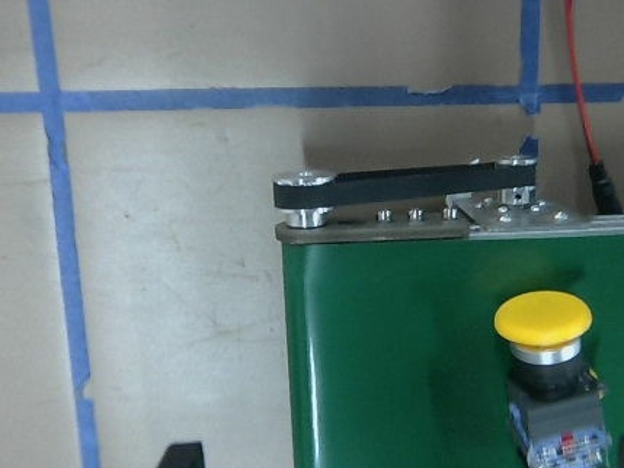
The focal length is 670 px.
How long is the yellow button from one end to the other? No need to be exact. About 4 cm.
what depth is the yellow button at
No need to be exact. Its depth is about 28 cm.
